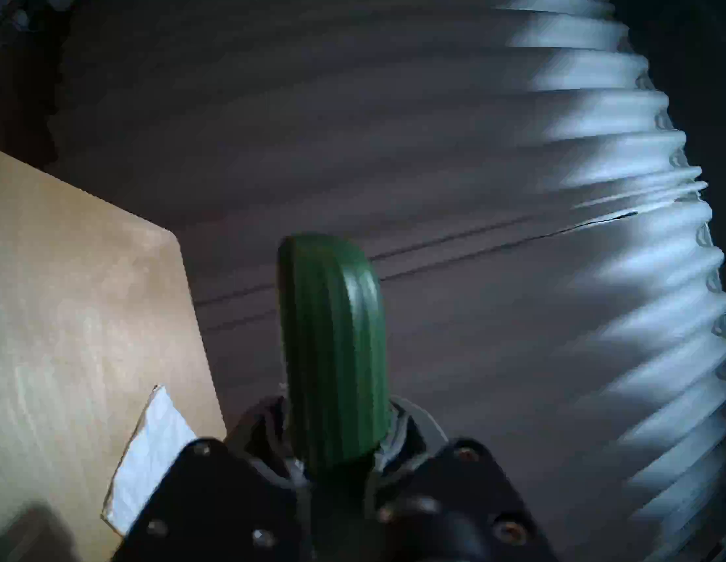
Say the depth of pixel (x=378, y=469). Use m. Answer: It's about 0.077 metres away.
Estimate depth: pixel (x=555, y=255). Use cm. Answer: 114.8 centimetres.
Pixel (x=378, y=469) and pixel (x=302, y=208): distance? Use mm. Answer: Roughly 1041 millimetres in a straight line.
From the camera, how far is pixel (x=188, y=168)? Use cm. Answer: Its depth is about 102.2 centimetres.
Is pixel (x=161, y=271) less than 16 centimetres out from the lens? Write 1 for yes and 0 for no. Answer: 0
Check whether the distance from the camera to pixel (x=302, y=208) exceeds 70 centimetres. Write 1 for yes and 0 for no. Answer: 1
